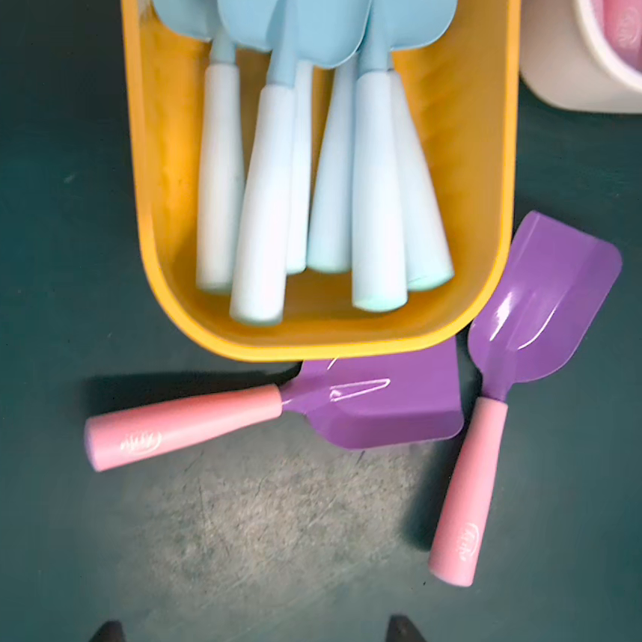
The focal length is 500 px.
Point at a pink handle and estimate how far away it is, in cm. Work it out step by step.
Pixel: (127, 436)
Opposite edges: (85, 446), (281, 404)
Size in the image = √((281 − 85)² + (446 − 404)²) = 200 px
Real size ≈ 10.2 cm
Distance = focal length × real size / size in the image = 500 × 10.2 / 200 = 25.5 cm
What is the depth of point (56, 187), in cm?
25.6
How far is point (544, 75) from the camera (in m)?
0.265
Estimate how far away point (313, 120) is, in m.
0.262
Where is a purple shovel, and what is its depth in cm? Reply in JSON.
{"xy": [561, 271], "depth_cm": 29.2}
